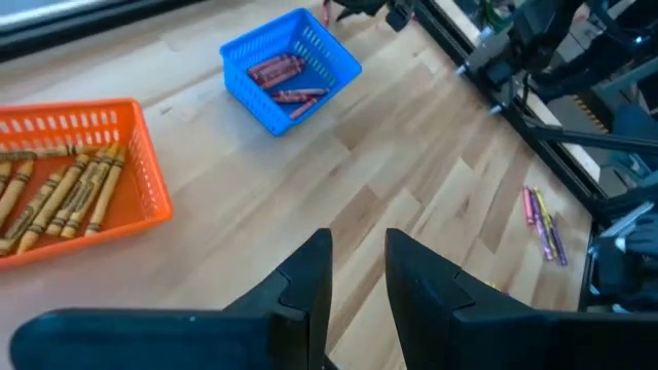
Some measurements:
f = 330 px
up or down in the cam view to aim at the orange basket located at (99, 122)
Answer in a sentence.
To point straight at the orange basket located at (99, 122), the robot's hand shifts in its camera picture up.
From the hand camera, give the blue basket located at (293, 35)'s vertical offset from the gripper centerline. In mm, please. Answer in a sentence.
To bring the jaws onto the blue basket located at (293, 35) vertically in the wrist view, the gripper should travel 96mm up.
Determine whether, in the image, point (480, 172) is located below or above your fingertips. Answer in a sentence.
In the image, point (480, 172) is above the fingertips.
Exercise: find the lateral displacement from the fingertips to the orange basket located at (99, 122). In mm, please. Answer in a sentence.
The left/right displacement of the orange basket located at (99, 122) relative to the tool tip is 209mm to the left.
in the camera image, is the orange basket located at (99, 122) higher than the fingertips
Yep.
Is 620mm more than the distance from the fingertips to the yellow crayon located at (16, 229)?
yep
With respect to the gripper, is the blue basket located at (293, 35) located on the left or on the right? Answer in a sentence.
Compared with the jaws, the blue basket located at (293, 35) is off to the left.
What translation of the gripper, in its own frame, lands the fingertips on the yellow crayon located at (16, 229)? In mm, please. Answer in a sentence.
Using the gripper's own axes, the move from the fingertips to the yellow crayon located at (16, 229) is 246mm to the left, 59mm down and 124mm forward.
